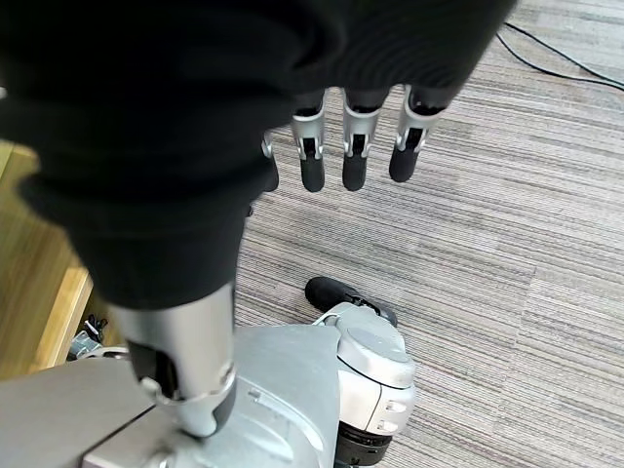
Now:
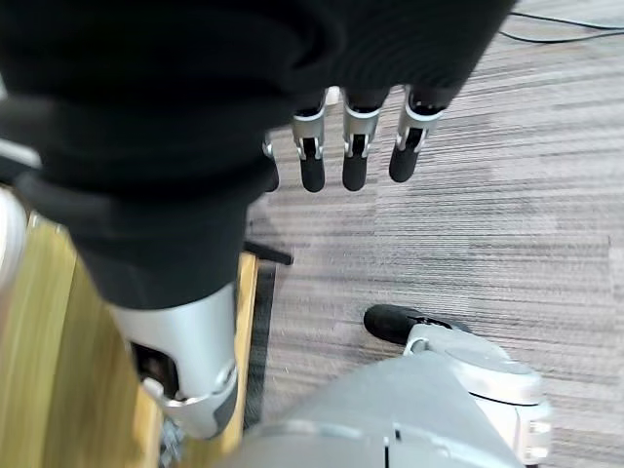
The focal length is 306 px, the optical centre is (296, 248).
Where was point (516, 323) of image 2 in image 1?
[436, 321]
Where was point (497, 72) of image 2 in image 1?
[492, 86]
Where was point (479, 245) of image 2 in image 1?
[427, 245]
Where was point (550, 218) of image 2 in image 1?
[493, 238]
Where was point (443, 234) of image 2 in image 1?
[398, 227]
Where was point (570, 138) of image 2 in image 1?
[534, 171]
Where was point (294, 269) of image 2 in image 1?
[253, 223]
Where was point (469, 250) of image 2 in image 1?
[417, 247]
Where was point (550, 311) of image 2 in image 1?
[466, 317]
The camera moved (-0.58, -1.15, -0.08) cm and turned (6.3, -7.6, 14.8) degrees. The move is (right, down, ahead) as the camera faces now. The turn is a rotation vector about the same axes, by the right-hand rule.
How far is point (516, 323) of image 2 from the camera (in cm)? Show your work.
In image 1: (436, 321)
Lens distortion: small
Without the rotation = (436, 321) rotated by (-6.3, 7.6, -14.8) degrees = (514, 316)
Disparity in y = 316 − 323 = -7 px, too small to triangulate
Estimated depth ≈ 49.9 cm
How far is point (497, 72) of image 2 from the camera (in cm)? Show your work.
In image 1: (492, 86)
Lens distortion: small
Without the rotation = (492, 86) rotated by (-6.3, 7.6, -14.8) degrees = (493, 65)
Disparity in y = 65 − 72 = -7 px, too small to triangulate
Estimated depth ≈ 57.9 cm
